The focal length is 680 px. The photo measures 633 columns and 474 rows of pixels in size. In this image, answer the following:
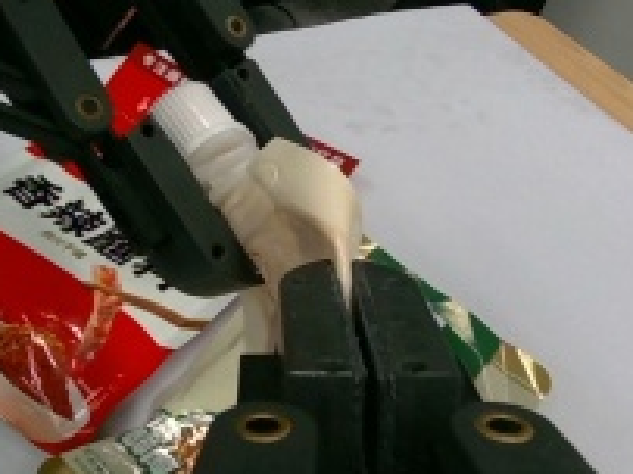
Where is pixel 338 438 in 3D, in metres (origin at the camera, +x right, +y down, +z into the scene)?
(0.002, 0.022, 0.073)

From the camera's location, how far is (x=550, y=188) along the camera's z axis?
414mm

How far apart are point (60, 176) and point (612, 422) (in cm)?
29.5

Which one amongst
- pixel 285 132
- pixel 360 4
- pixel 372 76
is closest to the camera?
pixel 285 132

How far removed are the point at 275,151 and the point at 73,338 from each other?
187 mm

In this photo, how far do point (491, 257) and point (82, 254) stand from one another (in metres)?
0.21

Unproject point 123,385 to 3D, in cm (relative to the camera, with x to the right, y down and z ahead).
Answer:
(-7.7, 5.9, 26.3)

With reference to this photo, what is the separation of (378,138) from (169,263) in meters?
0.30

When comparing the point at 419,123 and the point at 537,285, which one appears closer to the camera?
the point at 537,285

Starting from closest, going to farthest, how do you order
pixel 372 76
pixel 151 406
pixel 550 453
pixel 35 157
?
pixel 550 453
pixel 151 406
pixel 35 157
pixel 372 76

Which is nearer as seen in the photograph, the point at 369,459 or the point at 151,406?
the point at 369,459

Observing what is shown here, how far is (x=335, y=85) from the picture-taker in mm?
464

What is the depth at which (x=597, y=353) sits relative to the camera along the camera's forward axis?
328 mm

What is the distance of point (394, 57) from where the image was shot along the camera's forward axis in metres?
0.50

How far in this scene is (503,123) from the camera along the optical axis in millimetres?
458

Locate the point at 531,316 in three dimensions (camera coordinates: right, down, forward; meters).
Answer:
(0.106, 0.040, 0.339)

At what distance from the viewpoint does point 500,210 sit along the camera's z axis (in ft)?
1.29

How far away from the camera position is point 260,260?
0.13 m

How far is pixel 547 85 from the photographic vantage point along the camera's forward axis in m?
0.50

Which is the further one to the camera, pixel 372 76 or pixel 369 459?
pixel 372 76

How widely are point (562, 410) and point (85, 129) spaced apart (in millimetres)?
253

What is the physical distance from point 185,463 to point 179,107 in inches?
5.91

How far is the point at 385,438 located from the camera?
0.237 feet
